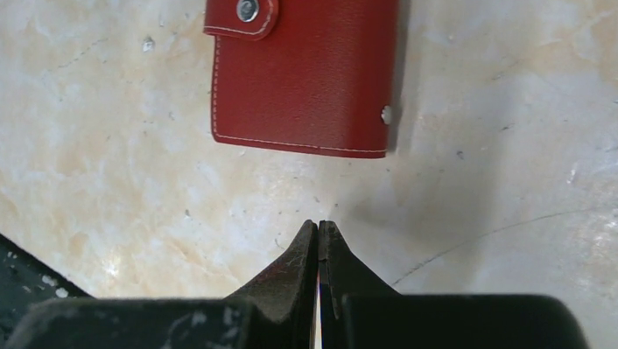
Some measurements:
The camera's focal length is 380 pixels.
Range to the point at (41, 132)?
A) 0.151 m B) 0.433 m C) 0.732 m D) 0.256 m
D)
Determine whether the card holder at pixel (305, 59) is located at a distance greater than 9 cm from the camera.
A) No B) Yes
B)
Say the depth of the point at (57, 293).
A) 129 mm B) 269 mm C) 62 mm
B)
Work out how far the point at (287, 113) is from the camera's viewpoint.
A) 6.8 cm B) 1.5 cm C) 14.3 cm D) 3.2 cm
C)
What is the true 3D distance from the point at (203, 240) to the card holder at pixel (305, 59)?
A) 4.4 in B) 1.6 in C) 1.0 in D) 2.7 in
A)
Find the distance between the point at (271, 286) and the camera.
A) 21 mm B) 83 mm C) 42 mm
B)
